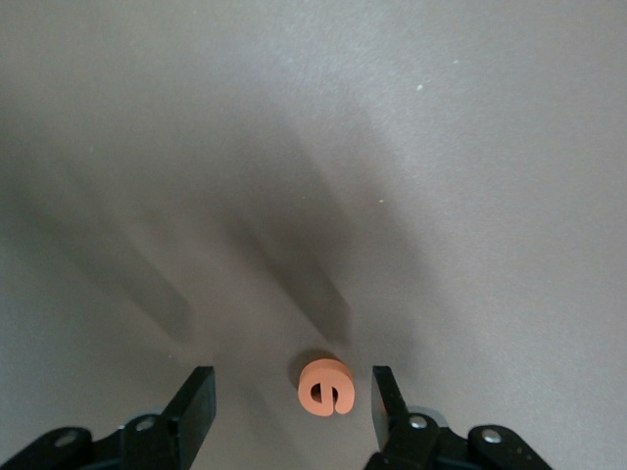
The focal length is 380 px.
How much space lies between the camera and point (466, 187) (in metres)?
0.151

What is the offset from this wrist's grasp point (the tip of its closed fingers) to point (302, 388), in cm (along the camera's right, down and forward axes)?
(0.4, 0.4, 0.3)

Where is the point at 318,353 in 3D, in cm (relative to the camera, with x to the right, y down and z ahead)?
(0.1, 5.2, 17.0)

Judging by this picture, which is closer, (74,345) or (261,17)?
(261,17)

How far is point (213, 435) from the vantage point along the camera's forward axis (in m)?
0.182

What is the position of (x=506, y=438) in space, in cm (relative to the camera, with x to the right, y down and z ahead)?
(5.1, 5.3, 10.1)

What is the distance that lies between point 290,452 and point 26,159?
0.174 m

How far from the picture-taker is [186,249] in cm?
15.9

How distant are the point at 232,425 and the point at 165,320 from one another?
61 millimetres

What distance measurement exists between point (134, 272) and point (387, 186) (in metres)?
0.112

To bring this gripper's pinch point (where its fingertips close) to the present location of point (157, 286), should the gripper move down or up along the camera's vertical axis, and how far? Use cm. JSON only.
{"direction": "up", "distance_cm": 4.2}

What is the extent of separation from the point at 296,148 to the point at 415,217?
2.18 inches

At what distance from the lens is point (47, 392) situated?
17.7 cm

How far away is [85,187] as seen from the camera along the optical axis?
0.152m

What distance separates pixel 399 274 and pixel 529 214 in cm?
5.8

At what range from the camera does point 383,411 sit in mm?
126

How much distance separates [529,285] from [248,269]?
0.120 metres

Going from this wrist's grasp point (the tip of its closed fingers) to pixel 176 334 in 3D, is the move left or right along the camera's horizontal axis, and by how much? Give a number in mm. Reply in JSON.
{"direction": "left", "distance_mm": 52}

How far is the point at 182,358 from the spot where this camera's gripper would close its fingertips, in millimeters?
52

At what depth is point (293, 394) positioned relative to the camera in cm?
17.6

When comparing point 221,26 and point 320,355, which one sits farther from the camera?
point 320,355

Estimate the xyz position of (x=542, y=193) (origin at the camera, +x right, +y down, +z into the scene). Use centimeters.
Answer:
(9.0, -1.8, 15.1)

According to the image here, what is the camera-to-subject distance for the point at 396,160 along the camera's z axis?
14.8 centimetres

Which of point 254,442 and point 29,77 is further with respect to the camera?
point 254,442

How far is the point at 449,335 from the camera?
16.7 cm
